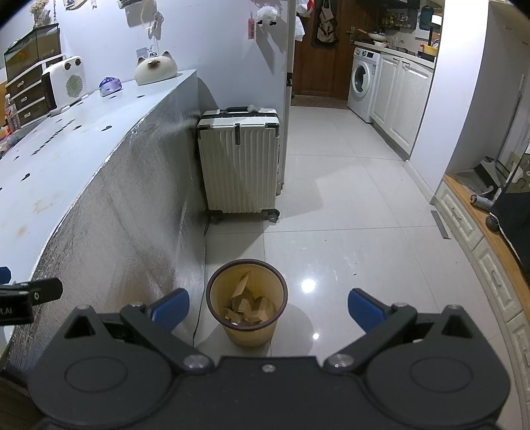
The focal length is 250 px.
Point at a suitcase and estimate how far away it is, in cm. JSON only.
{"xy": [238, 141], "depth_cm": 95.1}
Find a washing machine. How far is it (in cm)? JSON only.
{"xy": [365, 75], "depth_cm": 212.0}
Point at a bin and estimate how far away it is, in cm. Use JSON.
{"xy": [265, 281], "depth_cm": 81.1}
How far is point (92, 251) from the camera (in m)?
0.289
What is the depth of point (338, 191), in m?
1.487
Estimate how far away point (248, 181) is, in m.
1.103
